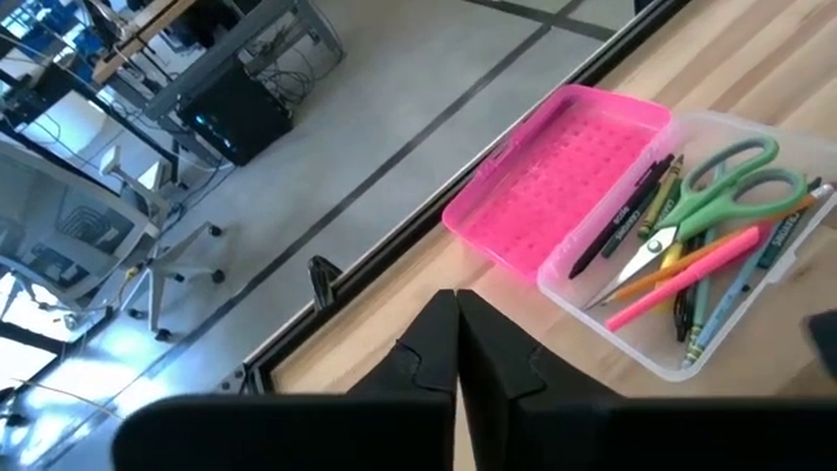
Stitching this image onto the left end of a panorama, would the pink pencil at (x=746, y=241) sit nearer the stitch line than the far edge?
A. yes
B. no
A.
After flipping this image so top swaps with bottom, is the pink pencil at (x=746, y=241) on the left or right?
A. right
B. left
A.
